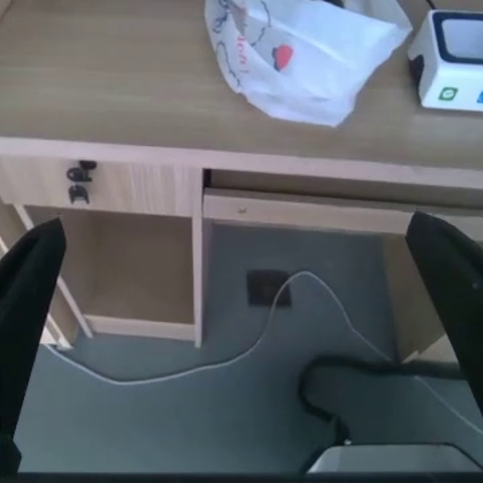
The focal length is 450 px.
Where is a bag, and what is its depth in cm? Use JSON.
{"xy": [302, 48], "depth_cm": 43.9}
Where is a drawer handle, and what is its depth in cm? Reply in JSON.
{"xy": [78, 173], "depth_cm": 52.9}
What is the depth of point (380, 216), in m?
0.575
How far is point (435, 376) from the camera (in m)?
1.030
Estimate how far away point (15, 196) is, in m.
0.607
